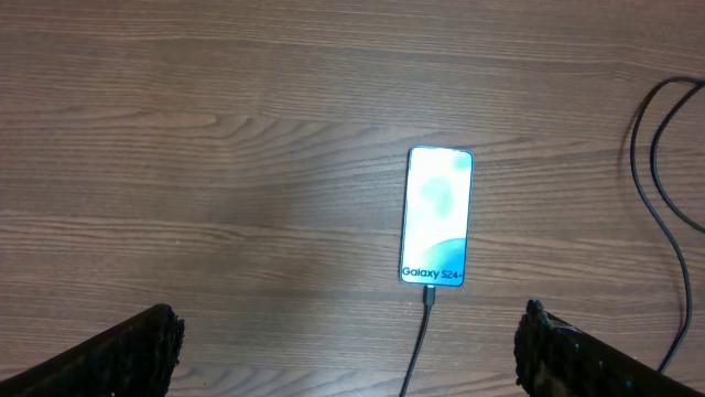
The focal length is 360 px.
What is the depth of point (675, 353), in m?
0.439
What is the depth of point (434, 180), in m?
0.413
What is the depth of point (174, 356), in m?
0.096
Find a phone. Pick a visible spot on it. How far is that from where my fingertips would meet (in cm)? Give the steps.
Where the fingertips would meet: pixel (349, 326), depth ≈ 9.5 cm
Phone: pixel (438, 174), depth ≈ 41.3 cm
Forward = object depth − fingertip depth = 41.3 − 9.5 = 31.8 cm
Right of the fingertips ≈ 9.9 cm
Down from the fingertips ≈ -6.2 cm
Total distance = √(forward² + right² + down²) = √(31.8² + 9.9² + (-6.2)²) = 33.9 cm
